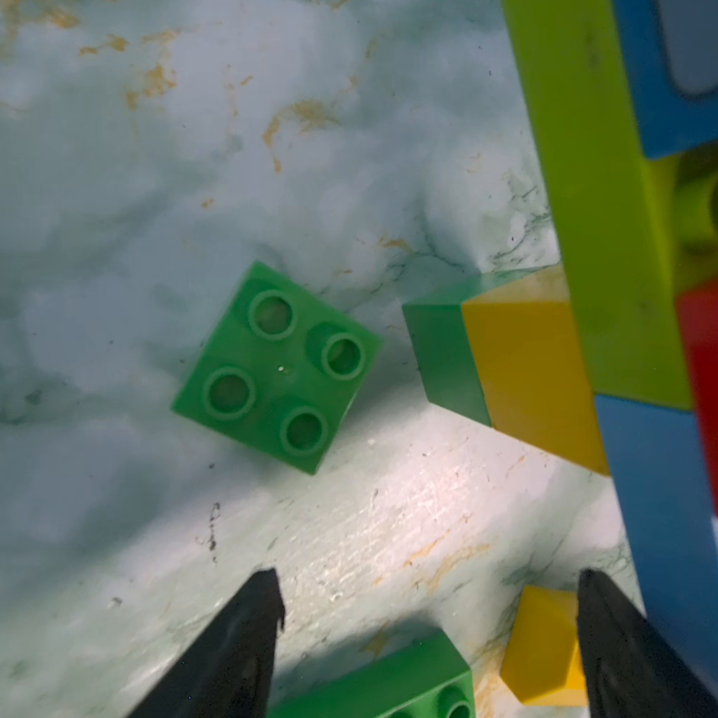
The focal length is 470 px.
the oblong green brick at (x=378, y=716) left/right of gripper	left
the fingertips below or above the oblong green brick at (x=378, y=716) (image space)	above
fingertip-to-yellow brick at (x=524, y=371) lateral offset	2.2 centimetres to the right
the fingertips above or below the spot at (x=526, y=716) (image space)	above
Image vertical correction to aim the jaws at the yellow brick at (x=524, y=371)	up
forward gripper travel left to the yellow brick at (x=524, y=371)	2.2 centimetres
